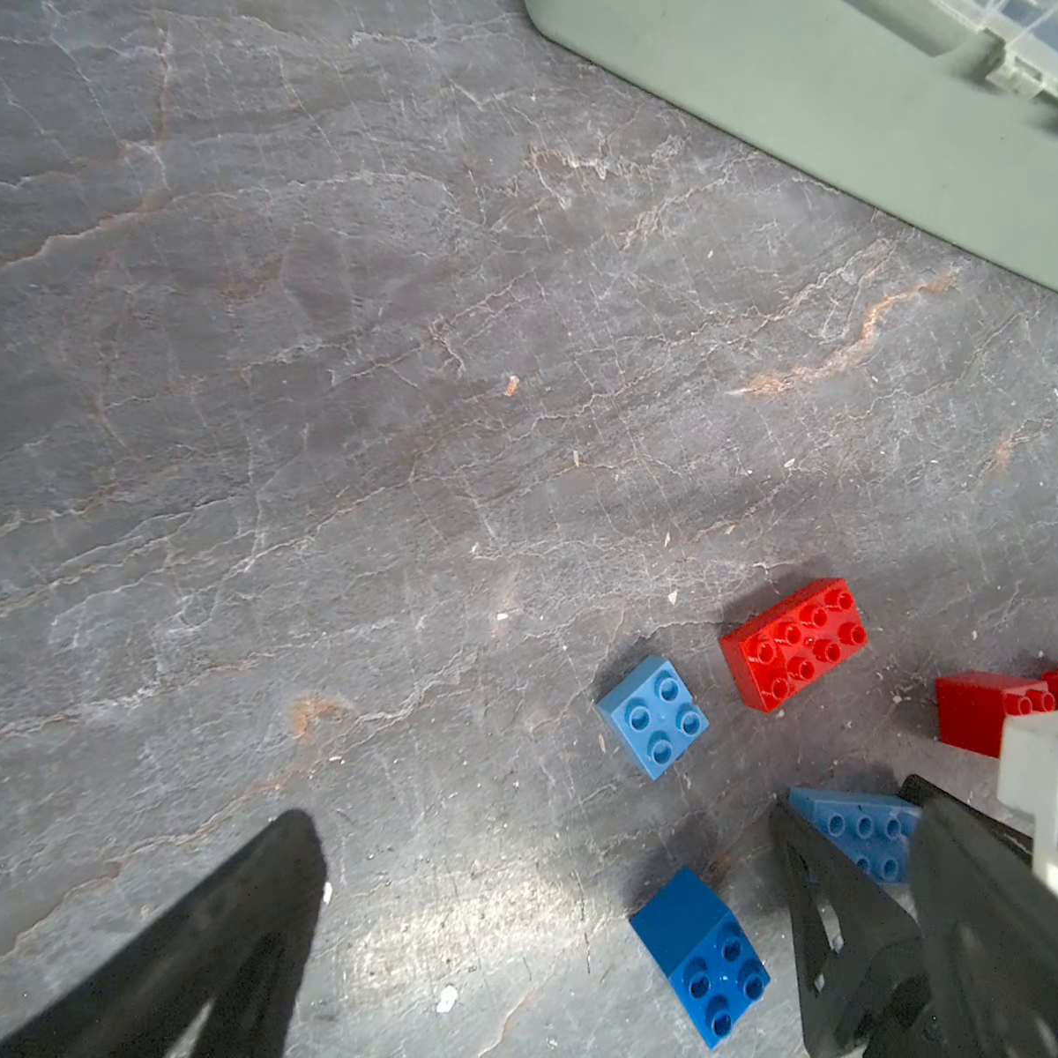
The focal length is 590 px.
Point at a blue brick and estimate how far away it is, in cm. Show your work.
Pixel: (689, 931)
Opposite edges: (667, 978), (741, 931)
Size in pixels = sqrt((741 - 667)^2 + (978 - 931)^2) = 88 px
Physical size: about 3.2 cm
Depth = focal length * physical size / size in pixels = 590 * 3.2 / 88 = 21.5 cm
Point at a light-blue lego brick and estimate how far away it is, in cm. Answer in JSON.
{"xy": [865, 824], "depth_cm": 26.6}
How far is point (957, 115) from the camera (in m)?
0.248
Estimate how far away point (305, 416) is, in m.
0.218
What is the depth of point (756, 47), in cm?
23.7
